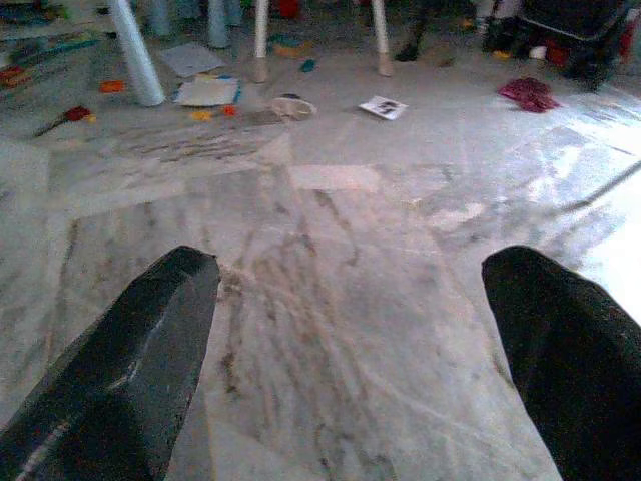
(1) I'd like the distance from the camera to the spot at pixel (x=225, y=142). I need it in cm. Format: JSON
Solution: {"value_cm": 131.3}
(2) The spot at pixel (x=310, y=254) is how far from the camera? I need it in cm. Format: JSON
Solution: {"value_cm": 103.0}
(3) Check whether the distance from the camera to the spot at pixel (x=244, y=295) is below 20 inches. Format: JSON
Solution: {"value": false}
